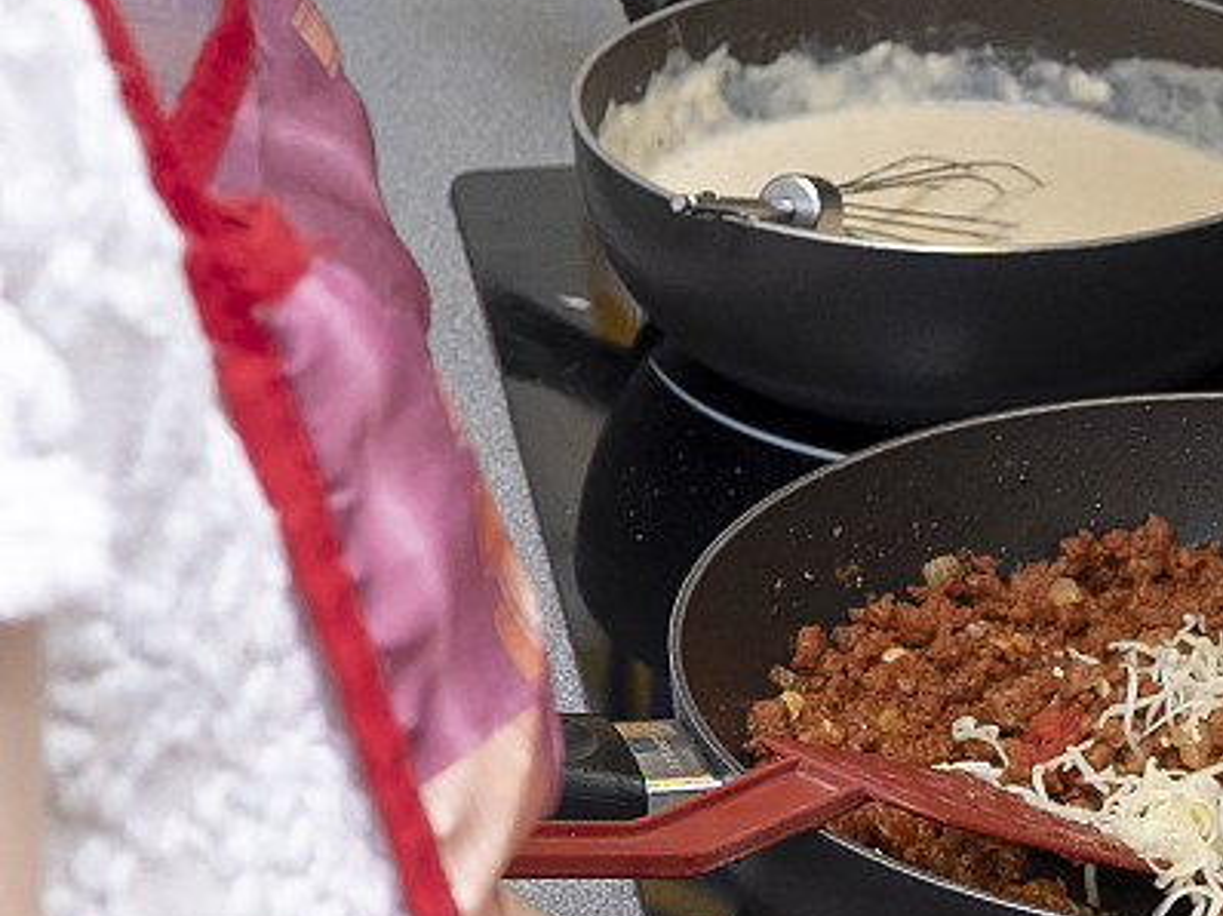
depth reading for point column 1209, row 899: 1178 millimeters.
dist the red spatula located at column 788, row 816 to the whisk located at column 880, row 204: 490 millimeters.
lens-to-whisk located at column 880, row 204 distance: 1534 millimeters.
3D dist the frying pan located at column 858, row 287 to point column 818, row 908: 299 millimeters.
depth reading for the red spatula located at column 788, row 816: 1094 millimeters.
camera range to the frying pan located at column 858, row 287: 1341 millimeters.
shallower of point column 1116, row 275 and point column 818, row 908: Point column 818, row 908.
